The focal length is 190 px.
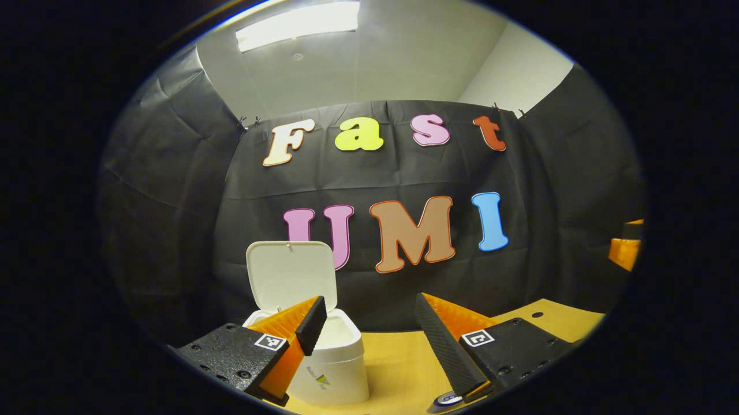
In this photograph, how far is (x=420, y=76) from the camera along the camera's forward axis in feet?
4.416

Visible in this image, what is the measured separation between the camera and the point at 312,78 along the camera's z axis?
1.350 m

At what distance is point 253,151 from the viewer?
818mm

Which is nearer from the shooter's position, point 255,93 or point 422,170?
point 422,170

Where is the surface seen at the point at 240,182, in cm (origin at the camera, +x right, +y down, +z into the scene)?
(-66.1, -15.6, 75.8)

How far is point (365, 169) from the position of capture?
0.744 meters

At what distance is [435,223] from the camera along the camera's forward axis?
662 millimetres

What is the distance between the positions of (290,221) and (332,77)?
1.753 m

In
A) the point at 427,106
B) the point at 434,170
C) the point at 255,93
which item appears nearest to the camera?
the point at 434,170

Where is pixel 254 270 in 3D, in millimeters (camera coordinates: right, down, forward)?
(-245, 150, 315)

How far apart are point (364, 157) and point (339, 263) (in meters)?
0.511

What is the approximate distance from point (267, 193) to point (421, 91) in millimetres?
1930

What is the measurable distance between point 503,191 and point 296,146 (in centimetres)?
100.6

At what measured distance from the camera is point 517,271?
557mm

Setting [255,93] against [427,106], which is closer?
[427,106]

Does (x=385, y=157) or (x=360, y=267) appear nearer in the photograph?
(x=360, y=267)

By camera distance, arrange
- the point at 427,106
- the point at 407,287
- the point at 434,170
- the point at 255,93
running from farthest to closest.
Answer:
the point at 255,93 → the point at 427,106 → the point at 434,170 → the point at 407,287

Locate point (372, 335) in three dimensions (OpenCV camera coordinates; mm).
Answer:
(13, 577, 565)

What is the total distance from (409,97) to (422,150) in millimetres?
1500

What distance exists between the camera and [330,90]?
1.570 metres

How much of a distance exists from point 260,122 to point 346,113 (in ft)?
1.903

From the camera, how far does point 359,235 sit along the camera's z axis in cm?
67.5

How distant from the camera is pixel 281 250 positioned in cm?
34.1
